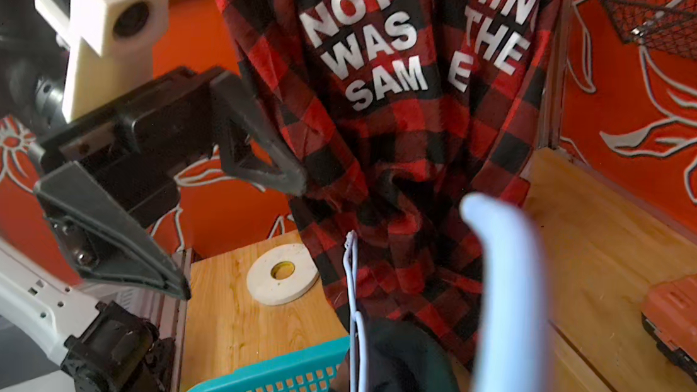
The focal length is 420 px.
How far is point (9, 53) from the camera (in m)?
0.257
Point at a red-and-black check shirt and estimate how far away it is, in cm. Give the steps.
Position in the image: (389, 10)
Edges: (239, 53), (537, 112)
Size in pixels = sqrt((537 - 239)^2 + (112 - 53)^2) = 304 px
True size: about 34.2 cm
Depth = focal length * true size / size in pixels = 420 * 34.2 / 304 = 47.3 cm
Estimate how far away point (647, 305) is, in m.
0.460
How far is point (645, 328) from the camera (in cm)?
47.5
